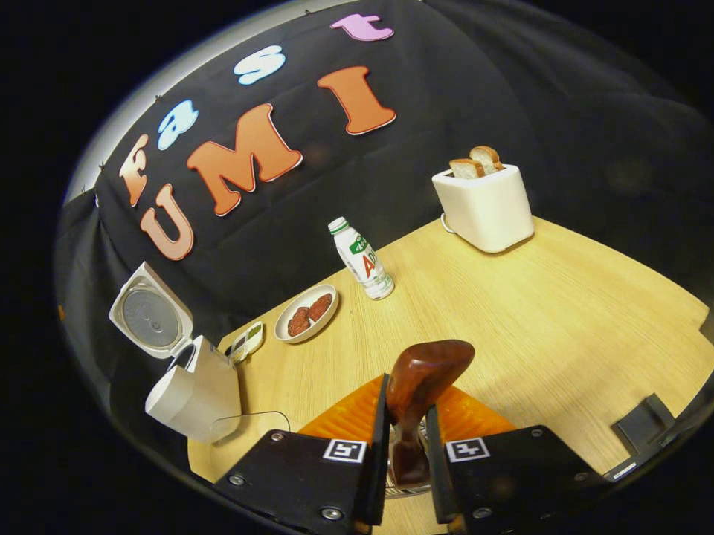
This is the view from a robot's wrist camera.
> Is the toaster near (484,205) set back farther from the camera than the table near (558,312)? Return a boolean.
True
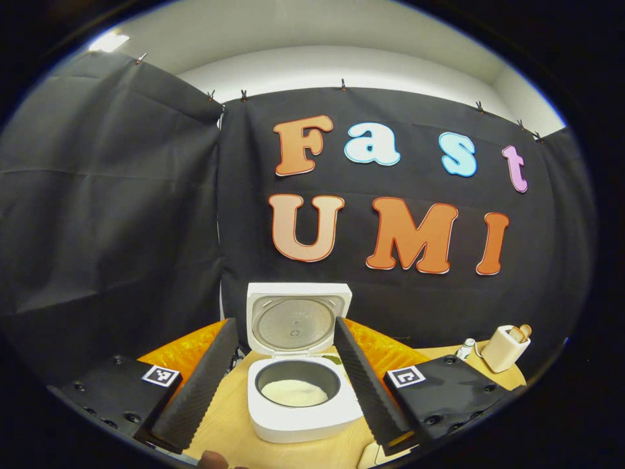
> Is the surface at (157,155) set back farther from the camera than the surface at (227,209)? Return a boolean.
False
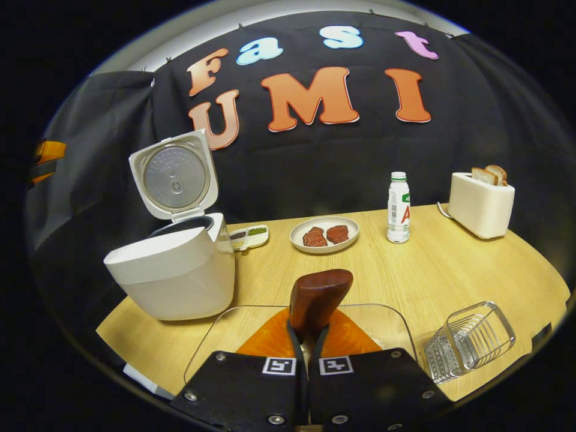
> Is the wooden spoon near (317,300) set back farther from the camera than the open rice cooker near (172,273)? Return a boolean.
False
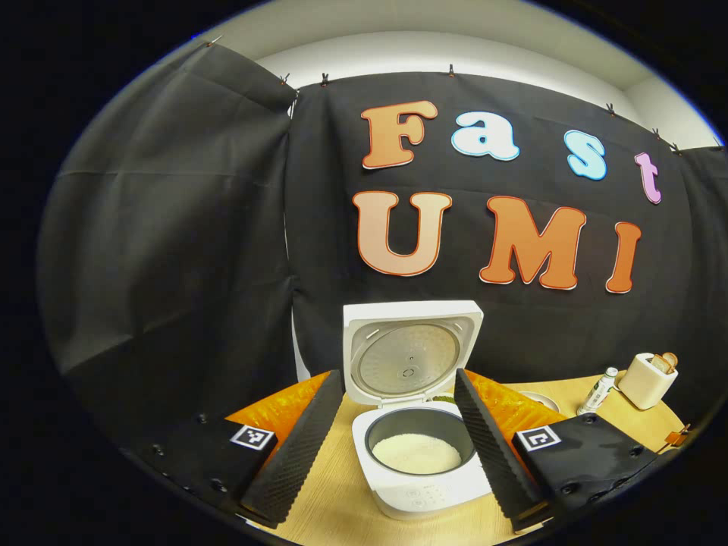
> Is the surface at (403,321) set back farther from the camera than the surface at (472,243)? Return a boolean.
False
